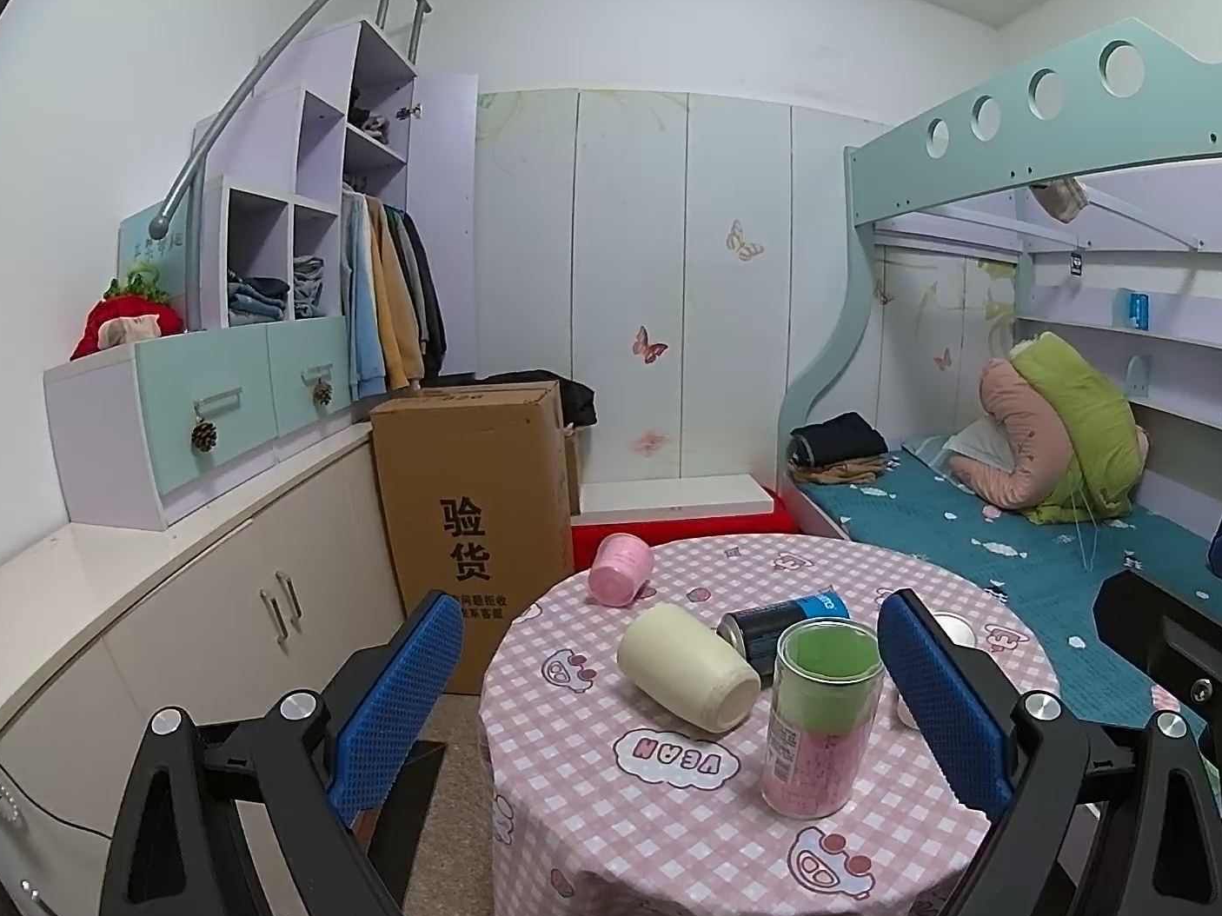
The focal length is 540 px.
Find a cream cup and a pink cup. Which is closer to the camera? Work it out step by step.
Cream cup: pixel (687, 666), depth ≈ 38.3 cm
Pink cup: pixel (619, 568), depth ≈ 56.8 cm
Compare the depths: 38.3 < 56.8
Closer: cream cup
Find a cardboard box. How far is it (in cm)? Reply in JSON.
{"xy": [474, 527], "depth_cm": 120.6}
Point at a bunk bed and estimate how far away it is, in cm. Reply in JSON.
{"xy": [1059, 545], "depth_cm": 119.8}
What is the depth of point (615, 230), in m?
1.755
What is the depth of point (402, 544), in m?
1.200
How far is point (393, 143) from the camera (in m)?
1.471
